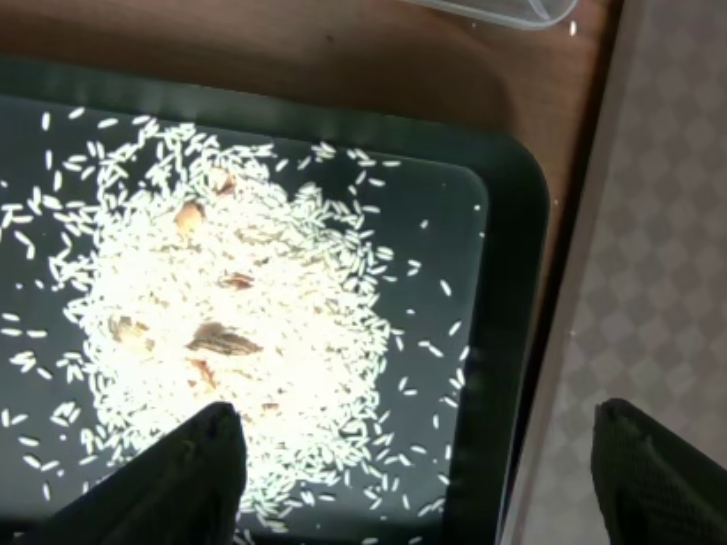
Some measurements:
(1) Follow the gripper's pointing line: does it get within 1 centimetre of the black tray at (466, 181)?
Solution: no
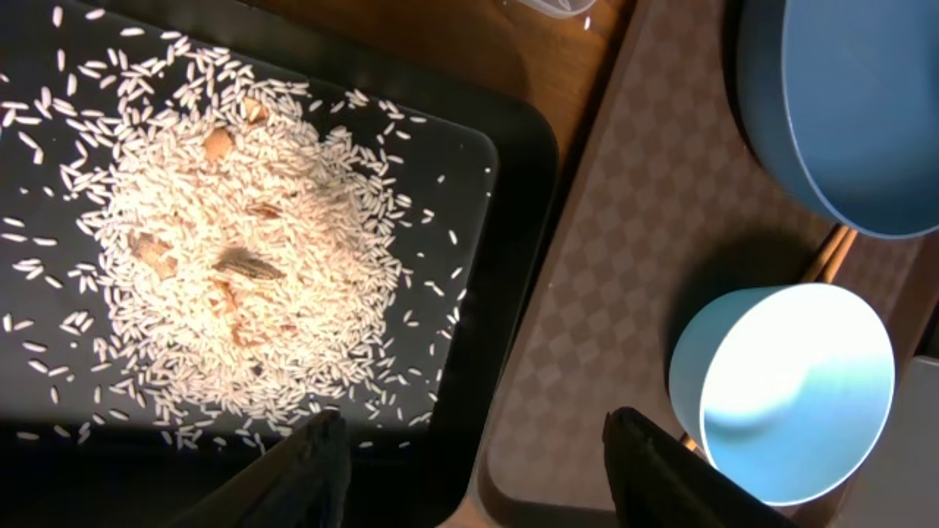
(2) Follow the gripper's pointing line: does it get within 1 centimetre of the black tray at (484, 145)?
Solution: no
